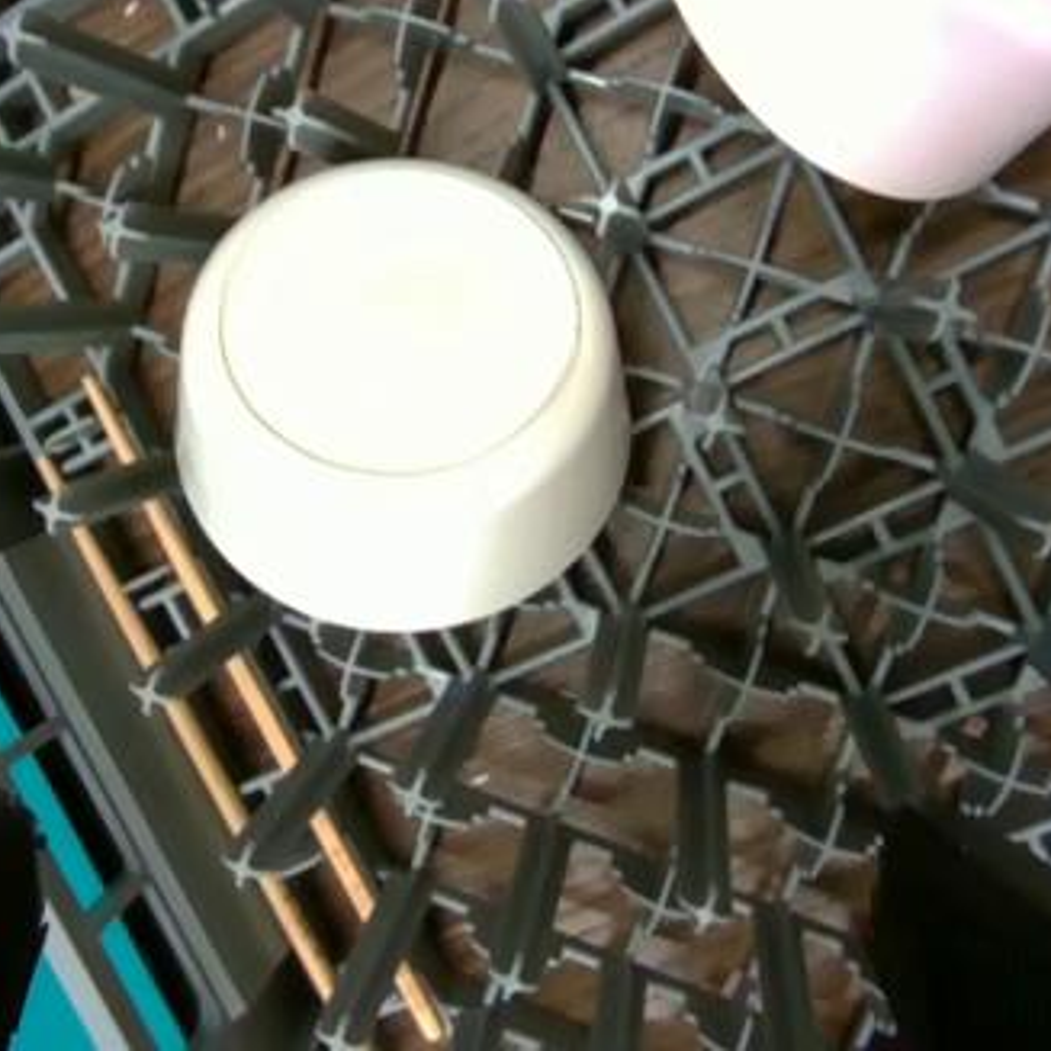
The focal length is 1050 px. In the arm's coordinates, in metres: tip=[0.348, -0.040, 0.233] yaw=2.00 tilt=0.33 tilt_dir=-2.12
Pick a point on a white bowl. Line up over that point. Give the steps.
White bowl: pixel (403, 396)
Going straight down, the gripper lands at: (581, 522)
Gap right in the picture ~ -0.037 m
Gap up in the picture ~ 0.029 m
Picture right, in the arm's axes = (cos(yaw), sin(yaw)) = (cos(2.00), sin(2.00)) = (-0.416, 0.909)
Picture up, in the arm's axes = (-sin(yaw), cos(yaw)) = (-0.909, -0.416)
Move = gap right * picture right + gap up * picture up = -0.037 * (-0.416, 0.909) + 0.029 * (-0.909, -0.416) = (-0.011, -0.046) m
Target = tip + move = (0.348, -0.040) + (-0.011, -0.046) = (0.337, -0.086) m
Distance to move = sqrt((-0.011)**2 + (-0.046)**2) = 0.047 m
Lined up before the move (within 0.02 m)? 0.047 >= 0.02, so no
